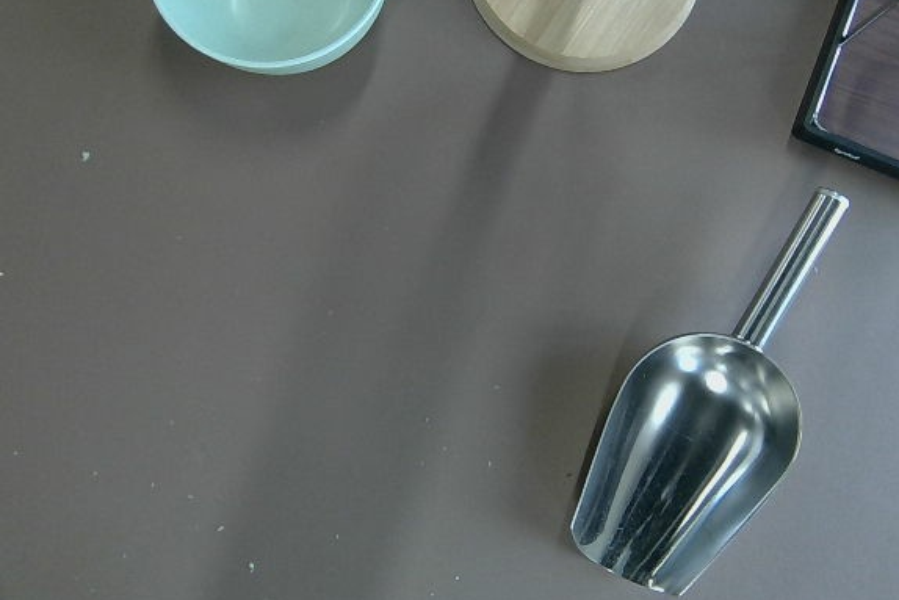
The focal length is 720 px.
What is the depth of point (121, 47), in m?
0.44
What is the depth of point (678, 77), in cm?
45.0
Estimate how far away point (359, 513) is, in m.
0.40
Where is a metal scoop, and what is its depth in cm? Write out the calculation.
Location: (700, 434)
Edges: (665, 343), (799, 432)
Apparent size = sqrt((799 - 665)^2 + (432 - 343)^2) = 161 px
True size ≈ 8.2 cm
Distance from the camera = focal length * true size / apparent size = 720 * 8.2 / 161 = 36.7 cm
